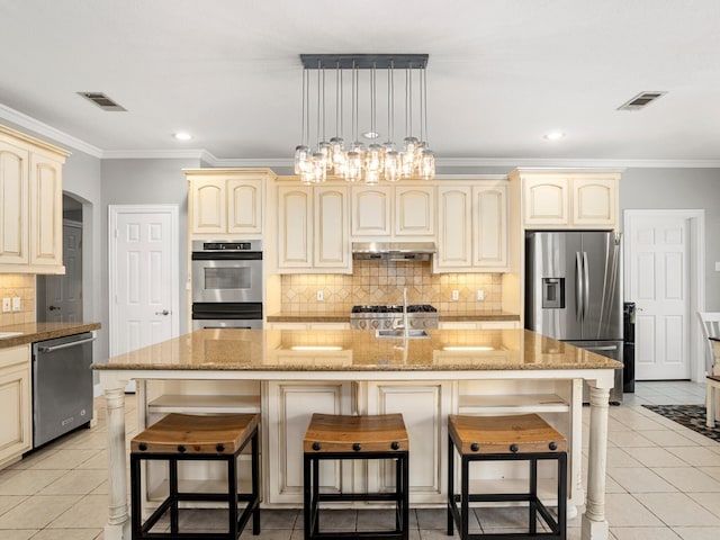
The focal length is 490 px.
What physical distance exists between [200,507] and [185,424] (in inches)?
24.2

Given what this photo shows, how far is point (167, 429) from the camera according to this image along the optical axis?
217 cm

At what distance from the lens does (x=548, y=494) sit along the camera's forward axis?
243 centimetres

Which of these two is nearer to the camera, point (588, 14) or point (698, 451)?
point (588, 14)

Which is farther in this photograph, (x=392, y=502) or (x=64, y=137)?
(x=64, y=137)

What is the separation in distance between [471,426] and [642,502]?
4.39ft

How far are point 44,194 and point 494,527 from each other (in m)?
3.90

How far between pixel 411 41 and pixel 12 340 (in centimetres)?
310

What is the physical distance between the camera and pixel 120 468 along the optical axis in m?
2.25

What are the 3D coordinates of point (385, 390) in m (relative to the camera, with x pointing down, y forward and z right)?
(0.61, 2.46, 0.13)

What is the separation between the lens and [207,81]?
334 centimetres

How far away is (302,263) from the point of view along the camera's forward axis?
5105 millimetres

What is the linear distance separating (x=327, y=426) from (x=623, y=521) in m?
1.66

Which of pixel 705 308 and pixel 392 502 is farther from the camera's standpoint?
pixel 705 308

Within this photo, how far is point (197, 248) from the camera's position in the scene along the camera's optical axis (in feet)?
15.9

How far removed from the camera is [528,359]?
2.21 m

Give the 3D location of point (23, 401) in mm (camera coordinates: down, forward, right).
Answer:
(884, 3271, -2271)

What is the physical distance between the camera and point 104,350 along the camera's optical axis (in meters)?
5.20

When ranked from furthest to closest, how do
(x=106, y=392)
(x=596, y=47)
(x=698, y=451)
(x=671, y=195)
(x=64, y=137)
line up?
(x=671, y=195)
(x=64, y=137)
(x=698, y=451)
(x=596, y=47)
(x=106, y=392)

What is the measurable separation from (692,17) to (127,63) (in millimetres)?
3222

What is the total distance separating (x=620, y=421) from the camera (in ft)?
13.8

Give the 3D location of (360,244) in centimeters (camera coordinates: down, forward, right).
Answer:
(-27, 510, 1)

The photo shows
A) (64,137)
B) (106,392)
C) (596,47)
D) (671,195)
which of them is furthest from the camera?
(671,195)
